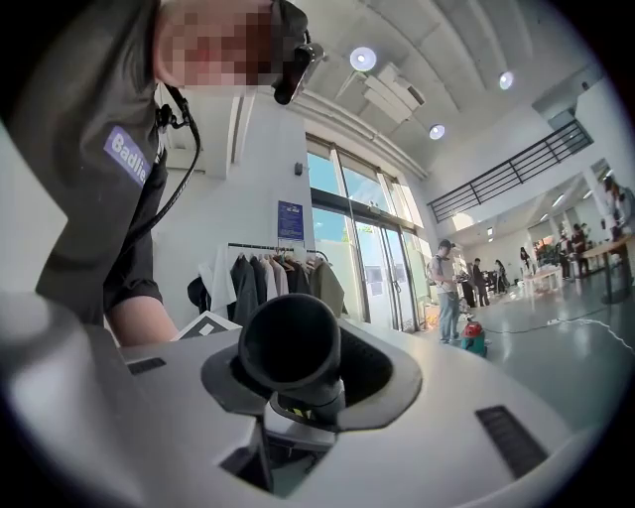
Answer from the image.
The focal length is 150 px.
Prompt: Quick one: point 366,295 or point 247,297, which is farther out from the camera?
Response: Point 366,295

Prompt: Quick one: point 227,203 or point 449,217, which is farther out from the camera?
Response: Point 449,217

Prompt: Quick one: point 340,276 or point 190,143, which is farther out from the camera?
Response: Point 340,276

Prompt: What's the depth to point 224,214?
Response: 1.35 metres

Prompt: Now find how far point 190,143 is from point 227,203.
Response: 0.85 metres

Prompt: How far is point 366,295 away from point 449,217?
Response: 4.38 metres

